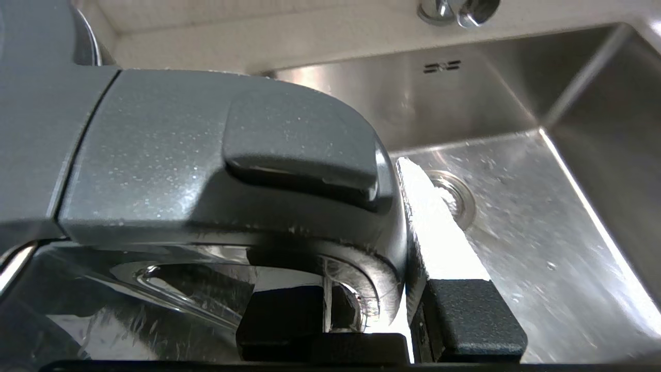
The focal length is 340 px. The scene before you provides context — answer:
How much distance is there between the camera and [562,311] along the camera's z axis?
0.467m

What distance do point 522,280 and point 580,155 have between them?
8.91 inches

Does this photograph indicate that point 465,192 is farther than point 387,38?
Yes

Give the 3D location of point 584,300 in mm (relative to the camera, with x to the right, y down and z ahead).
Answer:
(357, 155, 472)

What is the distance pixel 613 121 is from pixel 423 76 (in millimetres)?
286

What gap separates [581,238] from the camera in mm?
511

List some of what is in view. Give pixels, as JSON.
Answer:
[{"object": "lid button", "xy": [233, 154]}]

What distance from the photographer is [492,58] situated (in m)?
0.426

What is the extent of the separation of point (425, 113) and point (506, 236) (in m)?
0.228

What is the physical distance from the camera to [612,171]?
0.484m

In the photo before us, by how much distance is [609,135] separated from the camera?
0.480m

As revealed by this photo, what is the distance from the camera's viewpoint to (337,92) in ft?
1.388

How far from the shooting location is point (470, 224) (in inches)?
20.75

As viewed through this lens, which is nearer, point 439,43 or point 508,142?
point 439,43

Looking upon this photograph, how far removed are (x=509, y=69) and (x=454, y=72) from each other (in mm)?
82

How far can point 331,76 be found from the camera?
0.399m

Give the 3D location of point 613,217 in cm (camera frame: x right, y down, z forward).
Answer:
(41.7, 3.9, 49.5)

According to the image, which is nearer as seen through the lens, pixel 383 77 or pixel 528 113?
pixel 383 77
